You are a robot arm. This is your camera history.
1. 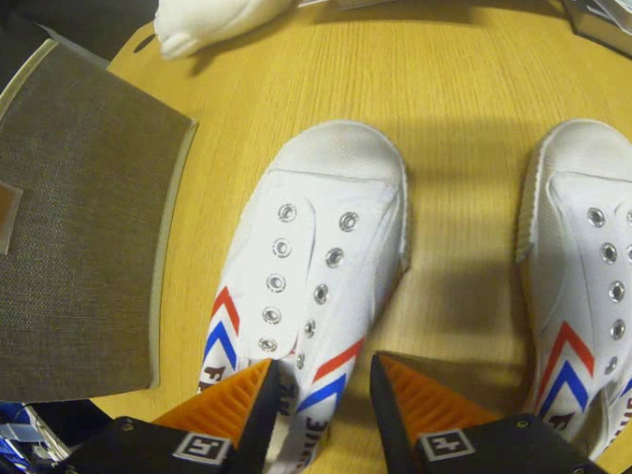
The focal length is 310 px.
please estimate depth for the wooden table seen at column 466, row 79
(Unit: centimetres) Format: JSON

{"value_cm": 17.1}

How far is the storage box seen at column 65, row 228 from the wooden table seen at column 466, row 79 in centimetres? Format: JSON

{"value_cm": 29.2}

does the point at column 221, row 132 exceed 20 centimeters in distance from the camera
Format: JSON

{"value": true}

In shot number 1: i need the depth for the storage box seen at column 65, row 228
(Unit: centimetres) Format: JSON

{"value_cm": 14.6}

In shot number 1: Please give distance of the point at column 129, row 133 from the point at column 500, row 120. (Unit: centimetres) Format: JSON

{"value_cm": 26.0}

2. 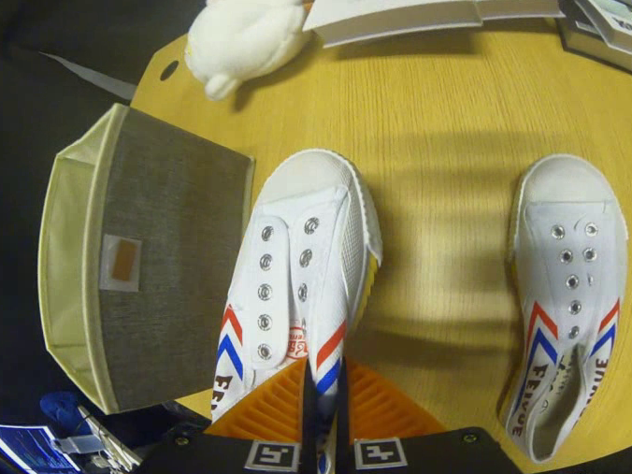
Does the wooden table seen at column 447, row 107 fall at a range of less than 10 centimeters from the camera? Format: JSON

{"value": false}

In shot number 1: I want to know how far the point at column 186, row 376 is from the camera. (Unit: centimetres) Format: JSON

{"value_cm": 19.9}

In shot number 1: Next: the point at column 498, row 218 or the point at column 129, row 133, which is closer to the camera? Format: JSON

{"value": "point at column 498, row 218"}

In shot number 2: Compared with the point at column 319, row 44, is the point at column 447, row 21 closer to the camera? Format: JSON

{"value": true}

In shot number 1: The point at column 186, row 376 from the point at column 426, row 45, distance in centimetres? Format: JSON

{"value_cm": 35.2}

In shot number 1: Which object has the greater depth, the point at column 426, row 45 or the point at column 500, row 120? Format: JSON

{"value": "point at column 426, row 45"}

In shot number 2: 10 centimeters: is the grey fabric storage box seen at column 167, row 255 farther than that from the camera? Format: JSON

{"value": true}

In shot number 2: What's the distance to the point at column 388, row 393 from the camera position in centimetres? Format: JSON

{"value_cm": 10.1}

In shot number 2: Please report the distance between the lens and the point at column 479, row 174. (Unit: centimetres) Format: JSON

{"value_cm": 22.2}

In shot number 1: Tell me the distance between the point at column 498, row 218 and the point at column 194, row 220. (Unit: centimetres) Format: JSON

{"value_cm": 21.1}

